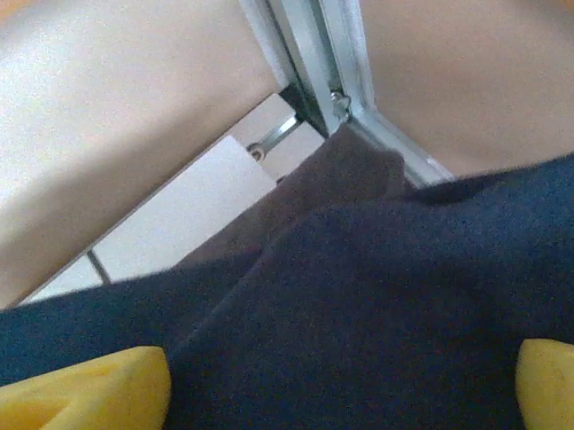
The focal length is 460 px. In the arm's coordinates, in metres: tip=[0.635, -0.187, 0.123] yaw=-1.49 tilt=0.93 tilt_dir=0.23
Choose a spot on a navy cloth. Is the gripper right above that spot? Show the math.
Navy cloth: at (355, 345)
Going straight down, the gripper lands at: (340, 369)
Error right in the image ~ 0.003 m
Error up in the image ~ 0.005 m
Image right, in the arm's axes = (cos(yaw), sin(yaw)) = (cos(-1.49), sin(-1.49)) = (0.081, -0.997)
Image up, in the arm's axes = (-sin(yaw), cos(yaw)) = (0.997, 0.081)
Move = error right * image right + error up * image up = 0.003 * (0.081, -0.997) + 0.005 * (0.997, 0.081) = (0.005, -0.003) m
Goal = tip + move = (0.635, -0.187) + (0.005, -0.003) = (0.640, -0.190) m
Length of the move = sqrt(0.005**2 + (-0.003)**2) = 0.006 m
Lined up (within 0.02 m)? 0.006 < 0.02, so yes
